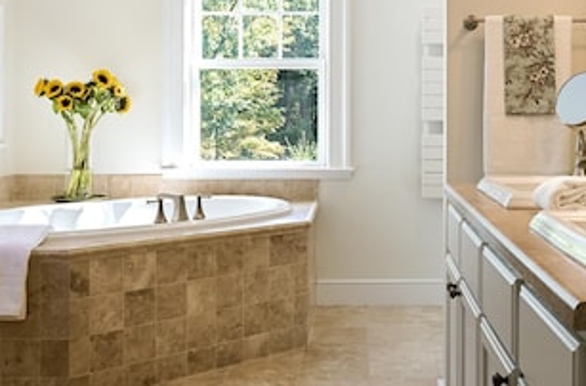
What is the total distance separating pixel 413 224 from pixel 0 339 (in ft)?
7.90

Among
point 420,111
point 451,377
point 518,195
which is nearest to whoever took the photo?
point 518,195

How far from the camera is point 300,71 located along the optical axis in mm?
4780

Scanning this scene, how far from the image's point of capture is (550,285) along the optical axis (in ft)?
4.12

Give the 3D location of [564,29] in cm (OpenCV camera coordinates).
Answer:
(93, -56, 278)

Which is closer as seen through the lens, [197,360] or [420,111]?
[197,360]

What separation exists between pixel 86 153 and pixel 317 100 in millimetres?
1353

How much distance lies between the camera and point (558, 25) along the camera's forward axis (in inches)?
109

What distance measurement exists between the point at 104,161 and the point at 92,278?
1.63 meters

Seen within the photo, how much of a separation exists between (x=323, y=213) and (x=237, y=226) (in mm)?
1089

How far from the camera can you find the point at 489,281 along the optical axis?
1.87 m

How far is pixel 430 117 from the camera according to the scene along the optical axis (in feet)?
15.2

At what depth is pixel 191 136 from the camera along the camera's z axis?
4.80 metres

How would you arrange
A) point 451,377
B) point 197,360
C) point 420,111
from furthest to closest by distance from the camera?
1. point 420,111
2. point 197,360
3. point 451,377

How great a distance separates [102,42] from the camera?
471cm

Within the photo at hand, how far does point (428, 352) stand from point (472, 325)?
1.83 meters

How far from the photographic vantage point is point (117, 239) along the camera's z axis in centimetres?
335

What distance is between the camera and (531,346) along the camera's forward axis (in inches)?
56.7

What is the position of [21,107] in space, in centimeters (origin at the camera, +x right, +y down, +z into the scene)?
(-157, -49, 473)

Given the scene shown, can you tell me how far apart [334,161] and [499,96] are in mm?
1970

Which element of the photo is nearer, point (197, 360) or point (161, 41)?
point (197, 360)

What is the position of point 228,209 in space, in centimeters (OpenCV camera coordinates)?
(-36, 8, 453)

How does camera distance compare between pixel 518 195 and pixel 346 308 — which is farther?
pixel 346 308
